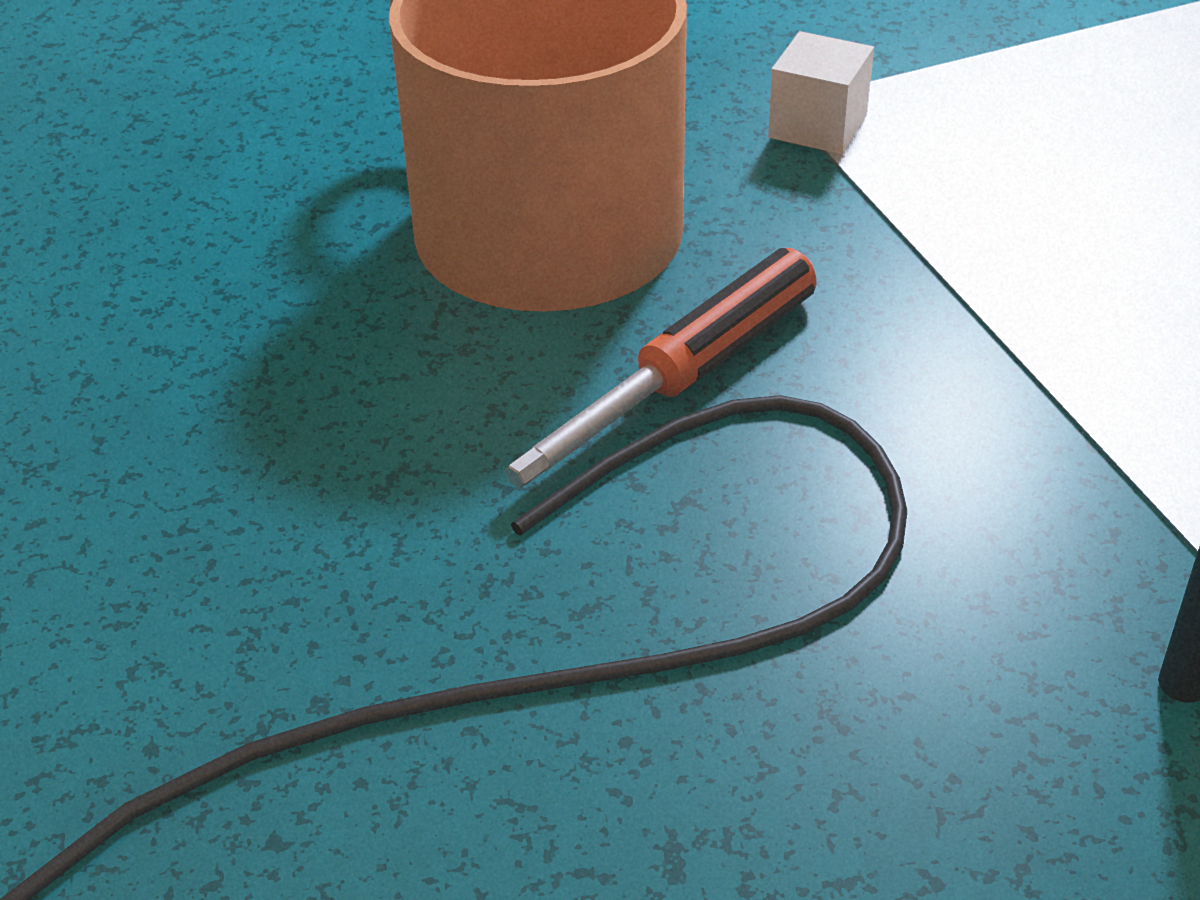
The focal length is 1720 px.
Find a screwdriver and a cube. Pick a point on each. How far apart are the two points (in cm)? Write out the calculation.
Screwdriver: pixel (685, 352), depth ≈ 49.7 cm
Cube: pixel (820, 92), depth ≈ 58.4 cm
Difference across the image ≈ 10.6 cm
Depth difference = 58.4 - 49.7 = 8.7 cm
Straight-line distance = √(difference across the image² + depth difference²) = √(10.6² + 8.7²) = 13.7 cm
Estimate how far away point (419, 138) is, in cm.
51.7
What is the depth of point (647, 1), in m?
0.54
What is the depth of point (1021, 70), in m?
0.63
